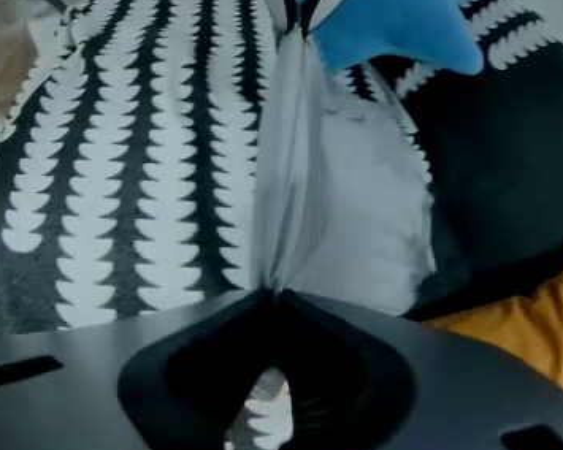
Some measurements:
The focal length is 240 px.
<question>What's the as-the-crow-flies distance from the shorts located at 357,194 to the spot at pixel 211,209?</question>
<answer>~15.3 cm.</answer>
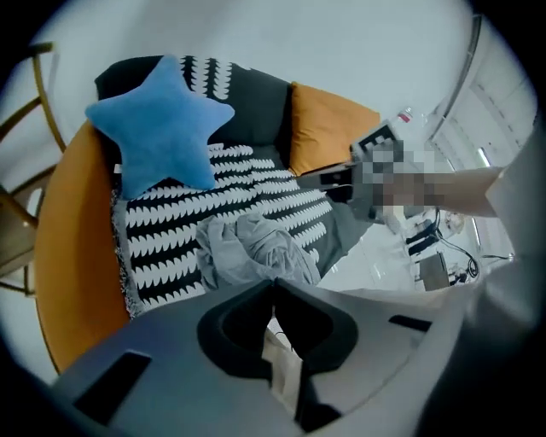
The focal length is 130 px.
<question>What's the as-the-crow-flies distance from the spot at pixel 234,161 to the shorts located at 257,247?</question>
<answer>~30.3 cm.</answer>
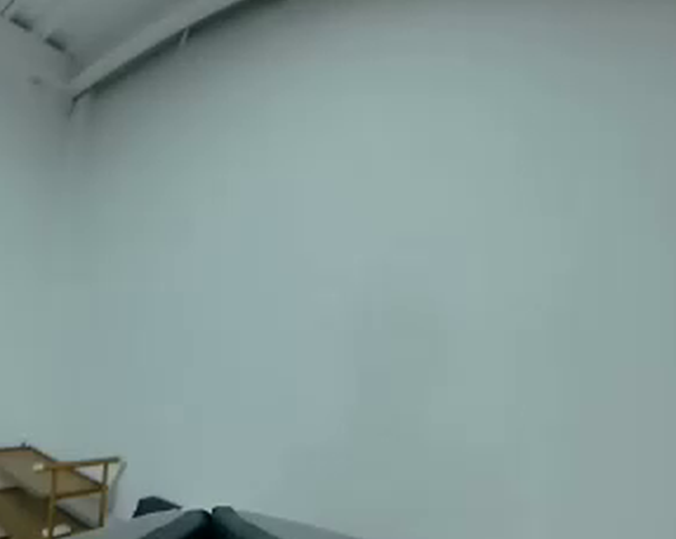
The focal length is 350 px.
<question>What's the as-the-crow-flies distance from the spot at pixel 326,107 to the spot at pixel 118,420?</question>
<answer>~152.7 cm.</answer>
